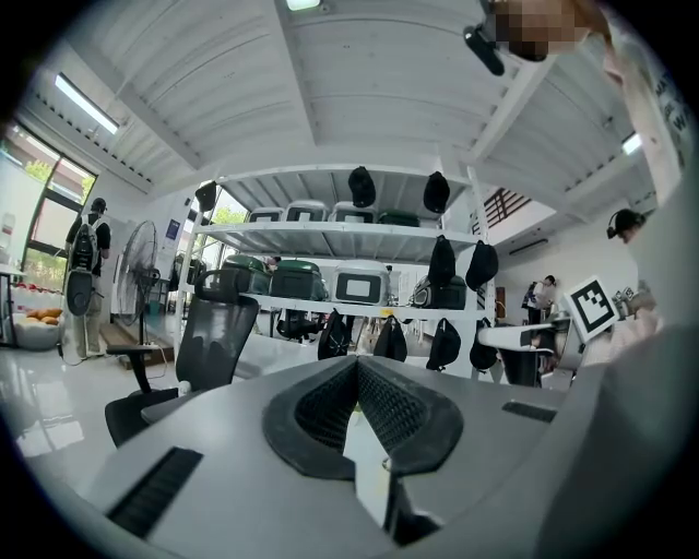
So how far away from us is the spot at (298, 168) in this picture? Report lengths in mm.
about 917 mm
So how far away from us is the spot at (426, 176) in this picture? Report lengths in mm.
about 876 mm
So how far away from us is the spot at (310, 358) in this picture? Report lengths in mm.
about 991 mm
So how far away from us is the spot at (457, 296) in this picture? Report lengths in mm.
about 947 mm
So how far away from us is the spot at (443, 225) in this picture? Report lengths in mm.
about 1422 mm
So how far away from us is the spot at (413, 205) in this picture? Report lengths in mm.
about 1267 mm
